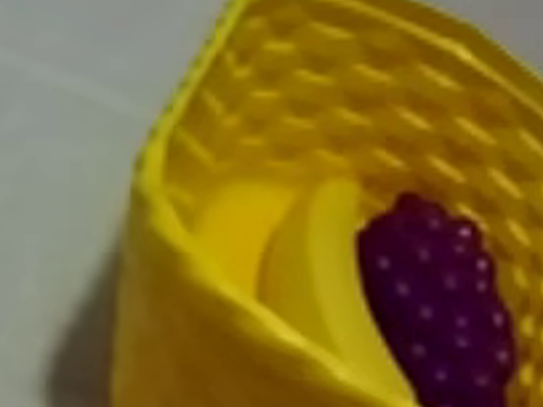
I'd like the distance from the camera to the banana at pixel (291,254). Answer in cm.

Roughly 39.4 cm.

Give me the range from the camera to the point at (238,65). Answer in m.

It's 0.395 m away.

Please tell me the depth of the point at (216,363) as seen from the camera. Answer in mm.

255 mm from the camera.

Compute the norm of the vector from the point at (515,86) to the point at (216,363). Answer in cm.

About 21.9 cm apart.

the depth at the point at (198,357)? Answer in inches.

Approximately 10.2 in.

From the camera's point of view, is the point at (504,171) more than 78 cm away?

no

